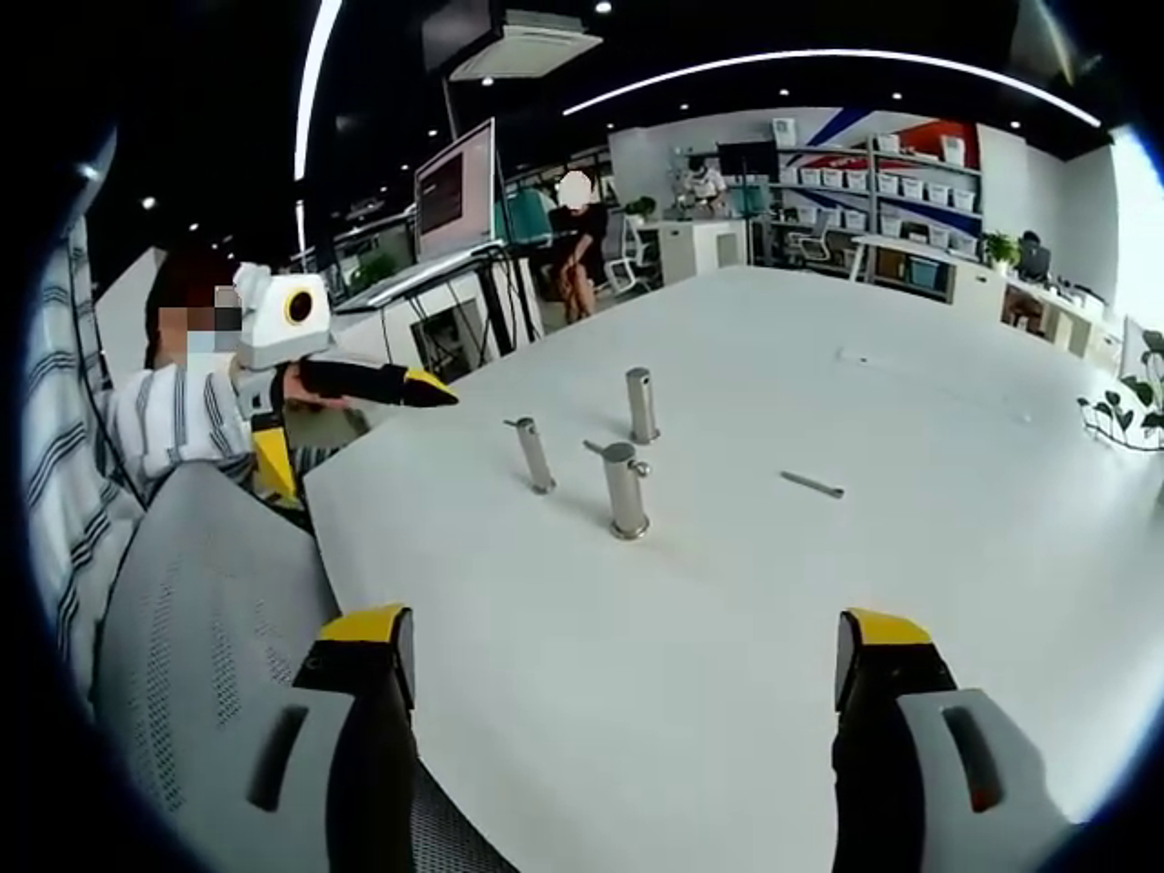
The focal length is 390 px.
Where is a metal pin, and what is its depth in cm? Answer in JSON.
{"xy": [644, 431], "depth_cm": 33.2}
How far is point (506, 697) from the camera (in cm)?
16.7
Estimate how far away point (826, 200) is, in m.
3.626
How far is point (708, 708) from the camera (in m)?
0.150
